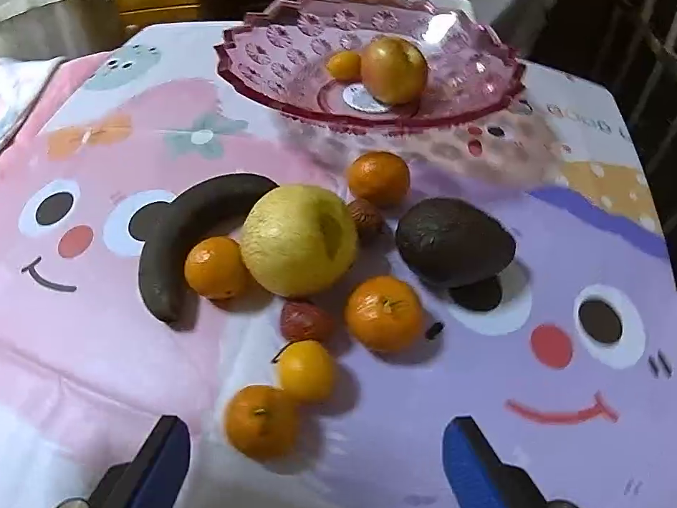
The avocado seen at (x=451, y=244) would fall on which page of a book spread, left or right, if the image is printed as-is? Right.
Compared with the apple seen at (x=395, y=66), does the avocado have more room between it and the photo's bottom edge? No.
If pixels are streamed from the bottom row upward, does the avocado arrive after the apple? No.
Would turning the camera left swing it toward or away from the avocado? Away from.
